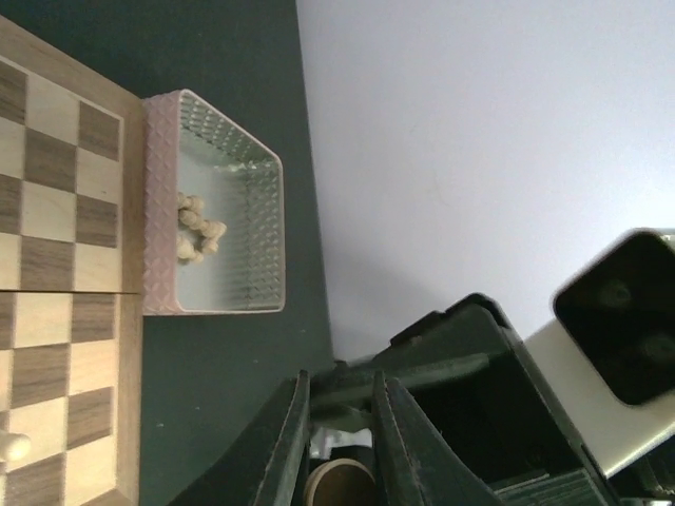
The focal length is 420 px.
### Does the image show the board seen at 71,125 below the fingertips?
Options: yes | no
no

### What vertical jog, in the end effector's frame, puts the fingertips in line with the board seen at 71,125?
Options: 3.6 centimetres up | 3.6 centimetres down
3.6 centimetres up

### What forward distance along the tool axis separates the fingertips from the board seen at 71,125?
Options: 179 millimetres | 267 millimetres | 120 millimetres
179 millimetres

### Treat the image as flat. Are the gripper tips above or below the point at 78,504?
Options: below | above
above

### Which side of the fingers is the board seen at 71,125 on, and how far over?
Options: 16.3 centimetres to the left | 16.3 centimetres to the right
16.3 centimetres to the left

